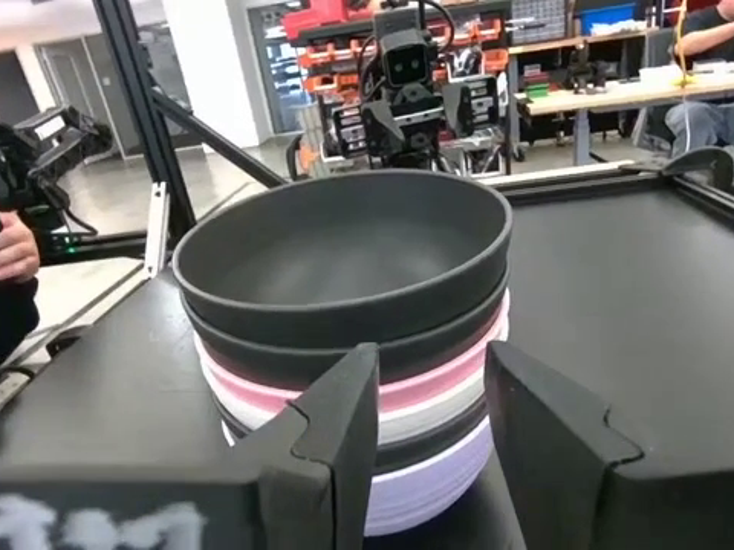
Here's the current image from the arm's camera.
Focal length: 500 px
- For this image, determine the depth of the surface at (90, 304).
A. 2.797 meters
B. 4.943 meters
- A
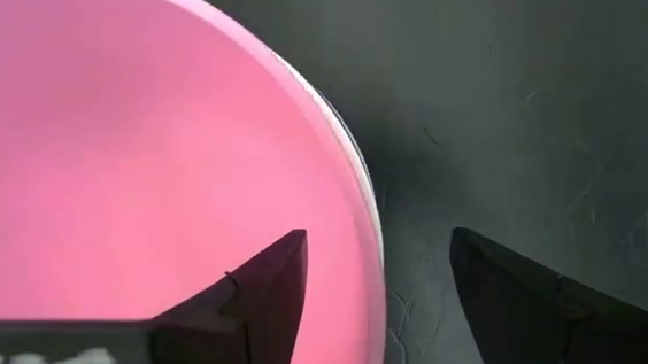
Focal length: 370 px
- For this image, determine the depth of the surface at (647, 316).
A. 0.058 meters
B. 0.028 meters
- A
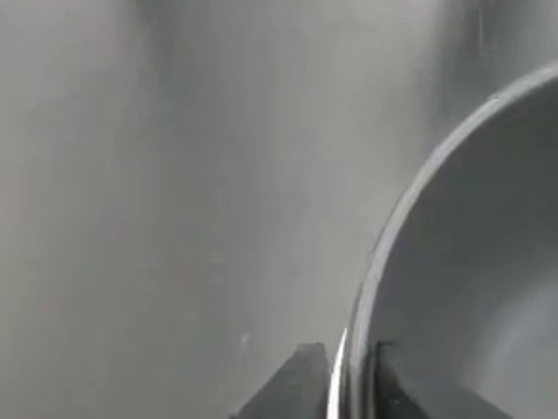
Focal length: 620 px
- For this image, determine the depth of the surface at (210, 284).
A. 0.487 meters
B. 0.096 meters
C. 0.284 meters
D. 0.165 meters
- C
